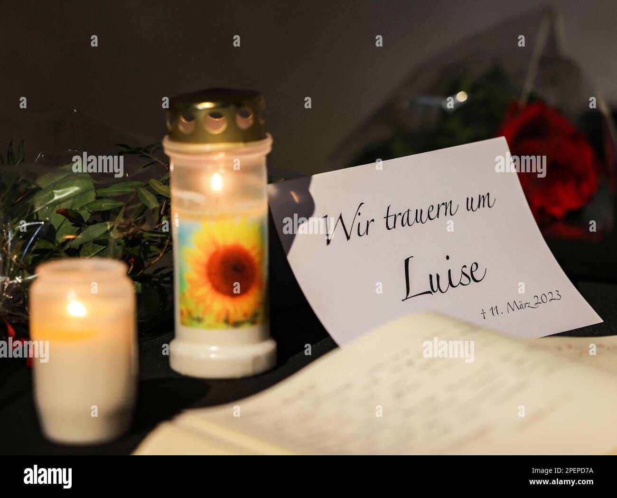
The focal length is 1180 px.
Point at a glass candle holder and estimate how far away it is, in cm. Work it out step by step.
Location: (219, 233)
Opposite edges: (217, 90), (222, 376)
Size in pixels = √((222 - 217)² + (376 - 90)²) = 286 px
Actual size ≈ 16.5 cm
Distance from the camera = focal length · actual size / size in pixels = 1180 · 16.5 / 286 = 68.1 cm
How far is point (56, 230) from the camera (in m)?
0.73
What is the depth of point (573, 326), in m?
0.78
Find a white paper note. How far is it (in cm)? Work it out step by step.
Location: (424, 246)
Opposite edges: (273, 216), (599, 317)
Size in pixels = √((599 - 273)² + (317 - 216)²) = 341 px
Actual size ≈ 22.3 cm
Distance from the camera = focal length · actual size / size in pixels = 1180 · 22.3 / 341 = 77.2 cm
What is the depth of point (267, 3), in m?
1.09
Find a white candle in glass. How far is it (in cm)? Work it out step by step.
Location: (83, 349)
Opposite edges: (79, 258), (87, 443)
Size in pixels = √((87 - 79)² + (443 - 258)²) = 185 px
Actual size ≈ 9.3 cm
Distance from the camera = focal length · actual size / size in pixels = 1180 · 9.3 / 185 = 59.3 cm
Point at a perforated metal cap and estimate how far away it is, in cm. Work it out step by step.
Location: (217, 117)
Opposite edges: (168, 119), (264, 114)
Size in pixels = √((264 - 168)² + (119 - 114)²) = 96 px
Actual size ≈ 5.4 cm
Distance from the camera = focal length · actual size / size in pixels = 1180 · 5.4 / 96 = 66.4 cm
